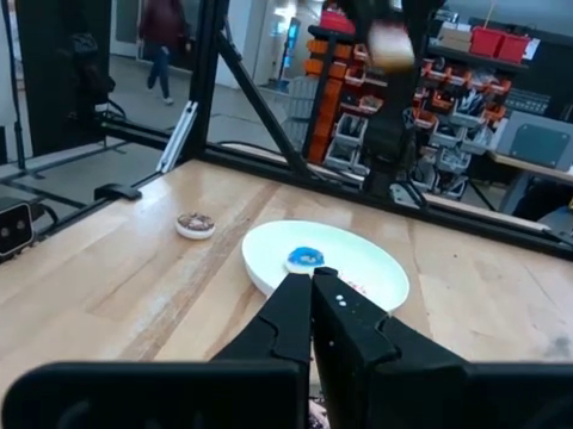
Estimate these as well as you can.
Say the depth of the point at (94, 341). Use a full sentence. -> The camera sees the point at (94, 341) at a depth of 29.7 centimetres.
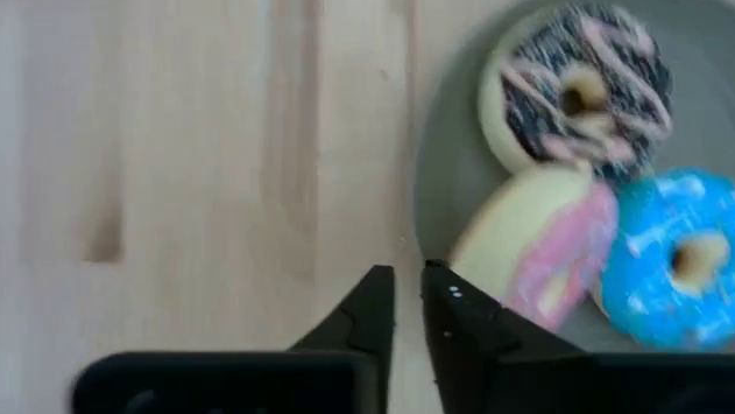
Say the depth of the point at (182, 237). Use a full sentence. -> The camera sees the point at (182, 237) at a depth of 18.2 centimetres.
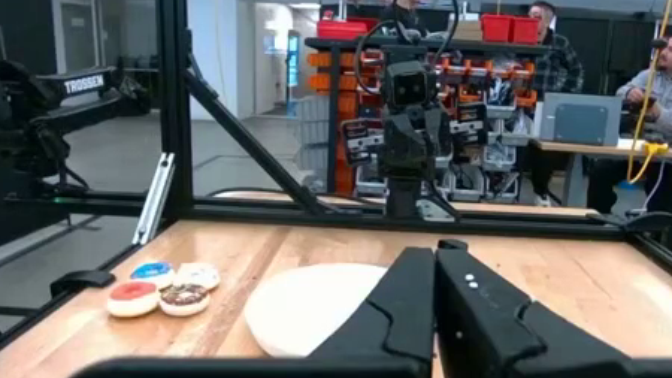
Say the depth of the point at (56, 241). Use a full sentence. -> The camera sees the point at (56, 241) at a depth of 283.3 centimetres.
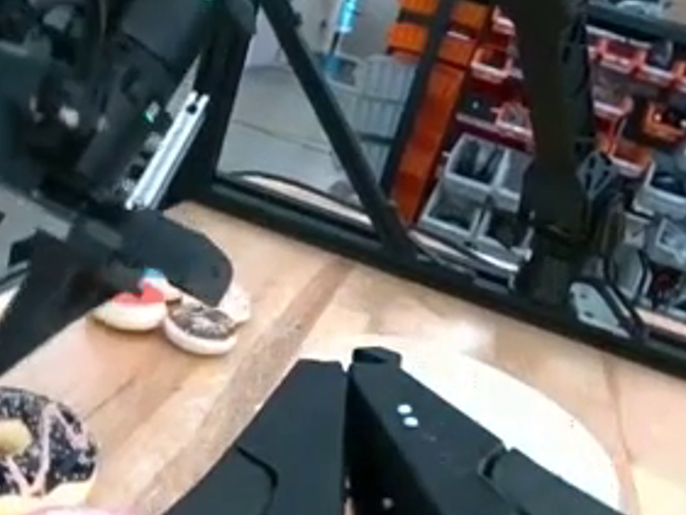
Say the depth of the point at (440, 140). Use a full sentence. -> The camera sees the point at (440, 140) at a depth of 259.0 centimetres.
